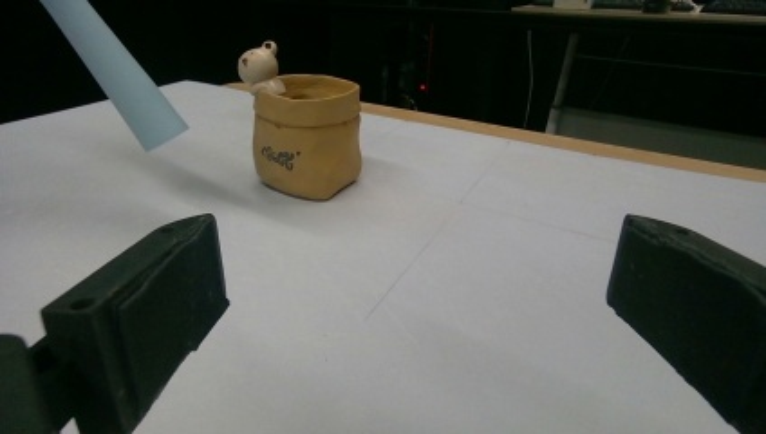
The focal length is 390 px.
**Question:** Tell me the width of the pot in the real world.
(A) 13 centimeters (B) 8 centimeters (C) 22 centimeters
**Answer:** (B)

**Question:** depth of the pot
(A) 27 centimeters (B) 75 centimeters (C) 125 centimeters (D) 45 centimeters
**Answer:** (A)

